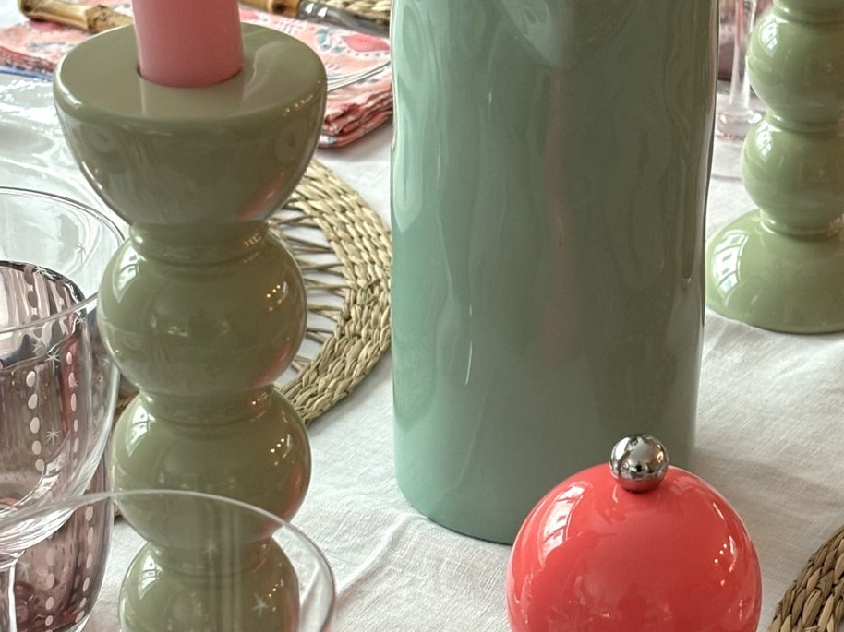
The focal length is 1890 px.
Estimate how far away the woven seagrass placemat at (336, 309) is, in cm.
81.0
